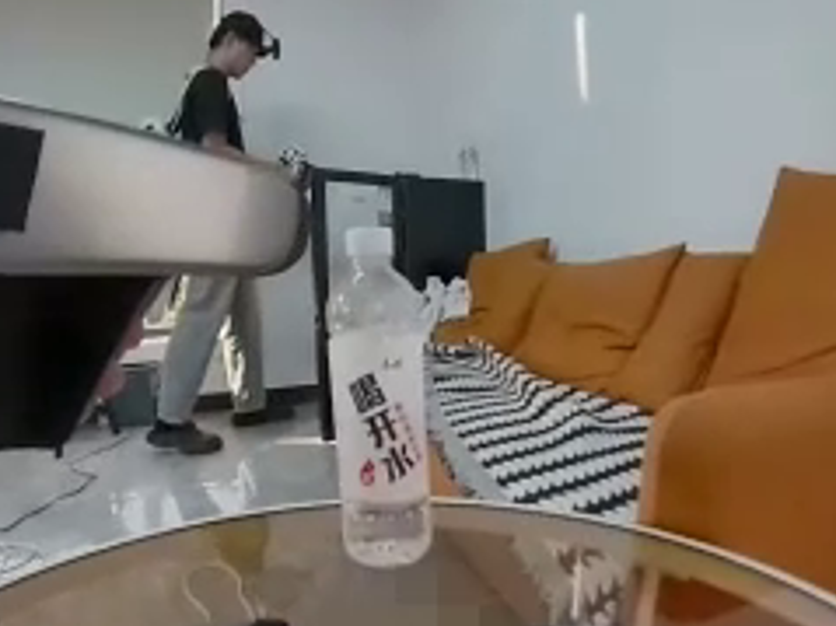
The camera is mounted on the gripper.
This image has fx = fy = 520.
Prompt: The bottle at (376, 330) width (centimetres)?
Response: about 5.9 cm

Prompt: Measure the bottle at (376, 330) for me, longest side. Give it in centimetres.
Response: about 24.2 cm

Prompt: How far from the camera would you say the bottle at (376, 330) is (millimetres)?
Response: about 343 mm

